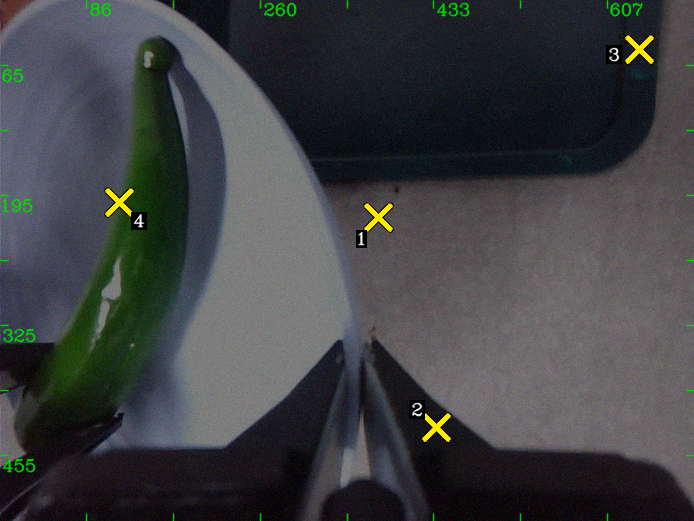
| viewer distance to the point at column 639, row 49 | 19.4 centimetres. |
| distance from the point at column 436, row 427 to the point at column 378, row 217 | 17.4 centimetres. |
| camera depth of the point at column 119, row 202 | 15.5 centimetres. |
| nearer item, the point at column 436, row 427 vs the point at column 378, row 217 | The point at column 436, row 427. |
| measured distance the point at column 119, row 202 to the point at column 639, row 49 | 20.2 centimetres. |
